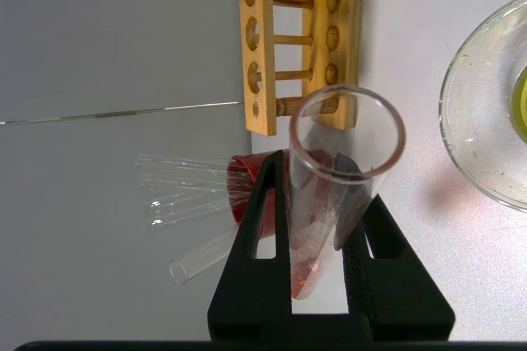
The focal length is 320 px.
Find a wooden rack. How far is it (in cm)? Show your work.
Position in the image: (332, 16)
Edges: (243, 67), (357, 67)
Apparent size = 357 − 243 = 114 px
Physical size ≈ 9.3 cm
Depth = focal length × physical size / apparent size = 320 × 9.3 / 114 = 26.1 cm
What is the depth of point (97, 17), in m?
0.341
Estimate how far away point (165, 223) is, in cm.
44.9
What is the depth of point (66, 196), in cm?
37.6
